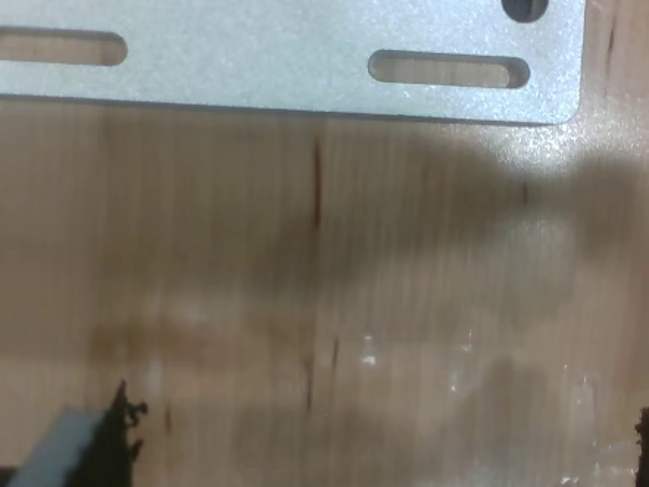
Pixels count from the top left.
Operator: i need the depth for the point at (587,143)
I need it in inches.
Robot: roughly 7.2 in
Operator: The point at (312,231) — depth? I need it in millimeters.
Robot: roughly 183 mm
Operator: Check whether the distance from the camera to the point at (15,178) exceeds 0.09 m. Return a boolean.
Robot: true
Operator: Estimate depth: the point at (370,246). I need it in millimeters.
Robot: roughly 184 mm
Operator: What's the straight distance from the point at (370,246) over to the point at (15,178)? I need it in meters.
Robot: roughly 0.071 m
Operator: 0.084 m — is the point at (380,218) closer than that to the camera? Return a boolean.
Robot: false
